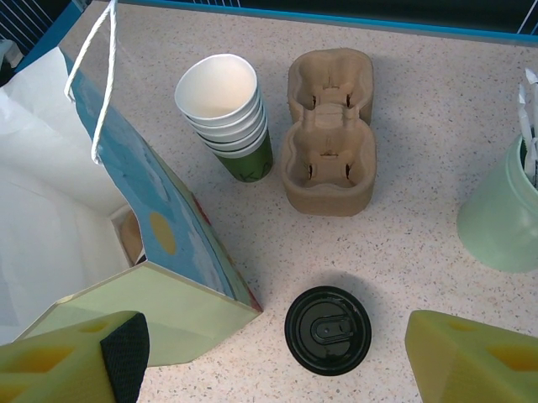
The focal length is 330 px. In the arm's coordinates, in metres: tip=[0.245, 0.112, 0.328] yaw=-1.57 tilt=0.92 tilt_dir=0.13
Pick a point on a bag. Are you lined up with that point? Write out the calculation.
Bag: pixel (65, 205)
Spot straight below the gripper: (320, 352)
Offset right in the image ≈ -0.264 m
Offset up in the image ≈ 0.147 m
Image right, in the arm's axes = (cos(yaw), sin(yaw)) = (cos(-1.57), sin(-1.57)) = (0.001, -1.000)
Image up, in the arm's axes = (-sin(yaw), cos(yaw)) = (1.000, 0.001)
Move = offset right × image right + offset up × image up = -0.264 × (0.001, -1.000) + 0.147 × (1.000, 0.001) = (0.147, 0.264) m
Target = tip + move = (0.245, 0.112) + (0.147, 0.264) = (0.392, 0.376) m
Length of the move = √(0.147² + 0.264²) = 0.302 m
Lined up (within 0.02 m)? 0.302 ≥ 0.02, so no
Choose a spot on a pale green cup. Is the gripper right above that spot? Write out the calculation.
Pale green cup: pixel (498, 218)
Spot straight below the gripper: (320, 352)
Offset right in the image ≈ 0.180 m
Offset up in the image ≈ 0.113 m
Image right, in the arm's axes = (cos(yaw), sin(yaw)) = (cos(-1.57), sin(-1.57)) = (0.001, -1.000)
Image up, in the arm's axes = (-sin(yaw), cos(yaw)) = (1.000, 0.001)
Move = offset right × image right + offset up × image up = 0.180 × (0.001, -1.000) + 0.113 × (1.000, 0.001) = (0.113, -0.180) m
Target = tip + move = (0.245, 0.112) + (0.113, -0.180) = (0.358, -0.068) m
Length of the move = √(0.113² + (-0.180)²) = 0.213 m
Lined up (within 0.02 m)? 0.213 ≥ 0.02, so no
